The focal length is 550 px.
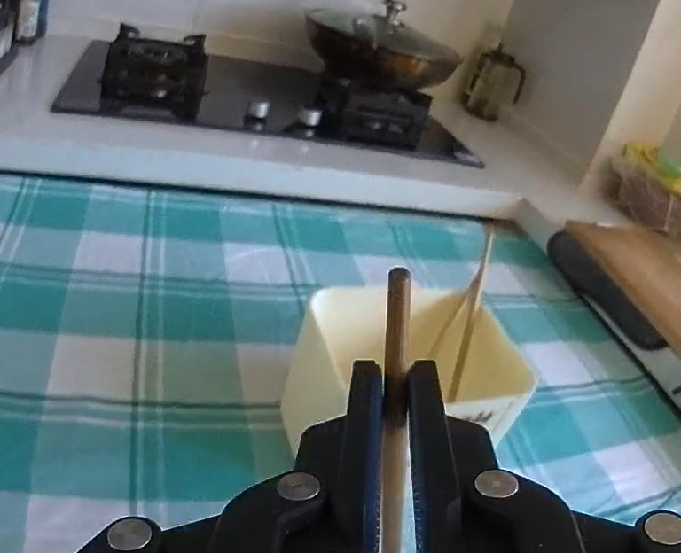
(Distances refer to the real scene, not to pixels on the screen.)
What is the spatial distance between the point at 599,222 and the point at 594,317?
0.247 m

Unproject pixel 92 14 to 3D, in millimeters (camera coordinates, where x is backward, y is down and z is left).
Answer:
(-1031, -567, 566)

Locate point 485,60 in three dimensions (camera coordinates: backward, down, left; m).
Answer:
(-1.262, -0.539, -0.358)

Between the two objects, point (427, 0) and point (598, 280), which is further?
point (427, 0)

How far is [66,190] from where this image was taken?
25.69 inches

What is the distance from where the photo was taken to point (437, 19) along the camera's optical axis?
1264mm

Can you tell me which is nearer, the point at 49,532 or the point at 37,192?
the point at 49,532

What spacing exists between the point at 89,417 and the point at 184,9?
3.270ft

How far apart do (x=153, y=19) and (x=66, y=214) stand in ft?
2.254

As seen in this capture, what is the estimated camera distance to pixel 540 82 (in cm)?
118.7

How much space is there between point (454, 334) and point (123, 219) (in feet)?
1.402

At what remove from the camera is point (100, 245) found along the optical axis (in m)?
0.589

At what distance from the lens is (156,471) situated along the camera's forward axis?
0.390m

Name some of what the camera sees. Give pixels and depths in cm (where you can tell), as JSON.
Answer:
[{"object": "chopstick", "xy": [396, 326]}, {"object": "holder", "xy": [328, 370], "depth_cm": 36.9}]

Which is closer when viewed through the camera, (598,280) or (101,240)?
(101,240)

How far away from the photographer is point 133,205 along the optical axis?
673mm

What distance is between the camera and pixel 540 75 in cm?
118.8

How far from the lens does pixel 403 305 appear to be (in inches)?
5.71
